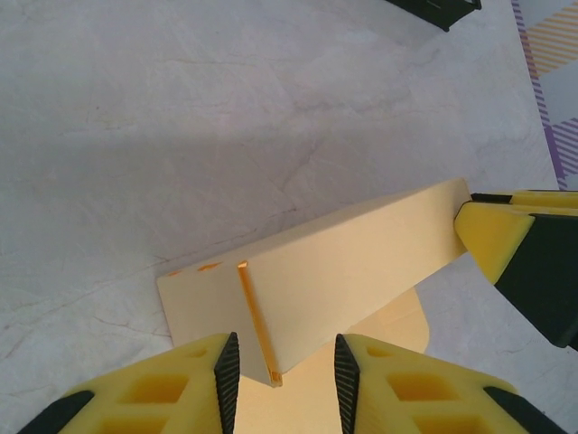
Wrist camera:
What's the depth of the spot at x=323, y=240 in this frame? Answer in centimetres.
=> 13.2 centimetres
What depth does the camera see the paper box at x=334, y=267 at? Answer in centimetres.
=> 13.3 centimetres
checking depth order, the spot at x=484, y=23 or the spot at x=194, y=358 nearer the camera?
=> the spot at x=194, y=358
Does the spot at x=419, y=115 appear deeper in the image than the spot at x=37, y=119?
=> yes
